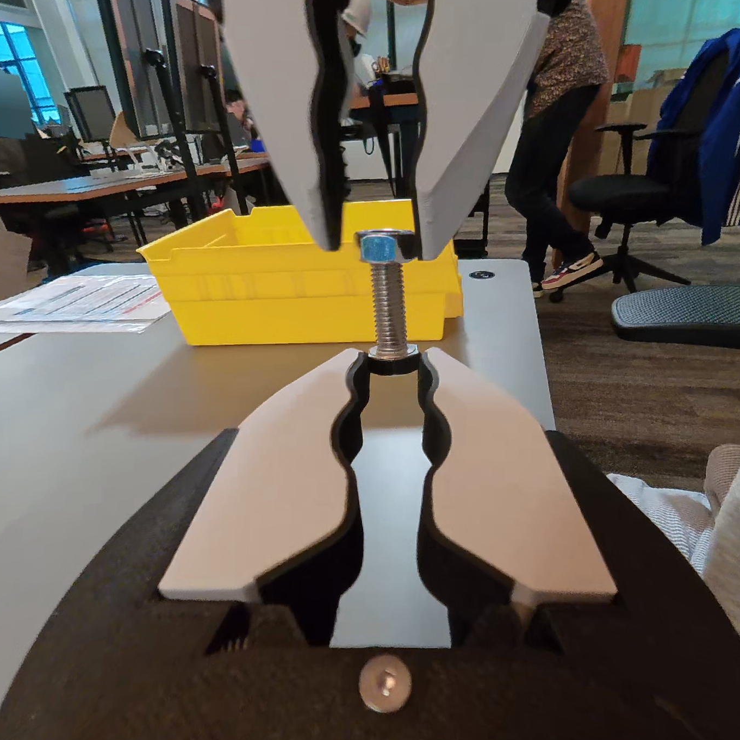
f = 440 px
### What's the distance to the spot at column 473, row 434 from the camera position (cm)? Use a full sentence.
The distance between the lens and the spot at column 473, row 434 is 9.1 centimeters.

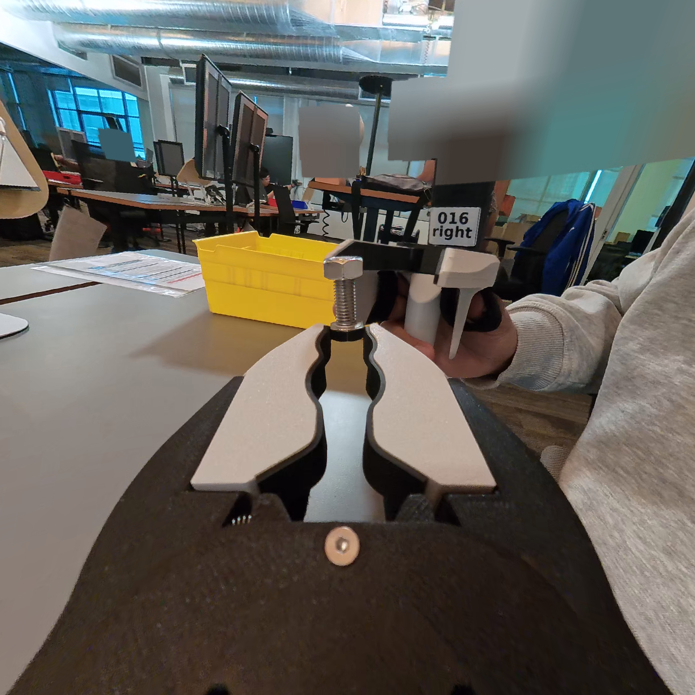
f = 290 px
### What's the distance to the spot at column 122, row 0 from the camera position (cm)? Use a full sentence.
The distance between the lens and the spot at column 122, row 0 is 399.9 centimeters.

